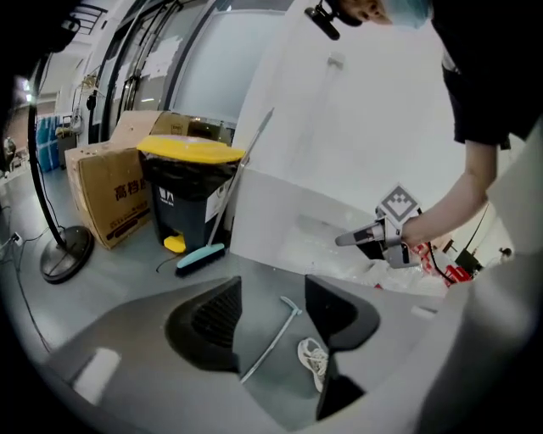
Q1. How far into the scene is pixel (x=363, y=190), counting from the camera?
A: 40.7cm
B: 168.2cm
C: 65.3cm
D: 104.8cm
A1. C

Q2. For pixel (x=354, y=265) and the bin at (x=187, y=191), how much farther from the camera is the first?
A: 15.7cm
B: 51.5cm
C: 93.2cm
D: 28.4cm
A2. D

Q3. Which sits closer to the camera, pixel (x=212, y=120) or pixel (x=288, y=107), in this frame?
A: pixel (x=212, y=120)
B: pixel (x=288, y=107)
A3. B

Q4. what depth is pixel (x=343, y=197) at
A: 36.4cm
B: 68.6cm
A4. B

Q5. What is the true 3D distance from pixel (x=288, y=107) to pixel (x=343, y=197)?
A: 56.6cm
B: 29.7cm
A5. A

Q6. Does the gap between the lens and pixel (x=238, y=176) exceed 76cm?
A: No
B: Yes
A6. A

Q7. What's the depth to pixel (x=284, y=331)?
A: 25.1cm
B: 14.8cm
C: 8.8cm
D: 42.4cm
A7. D

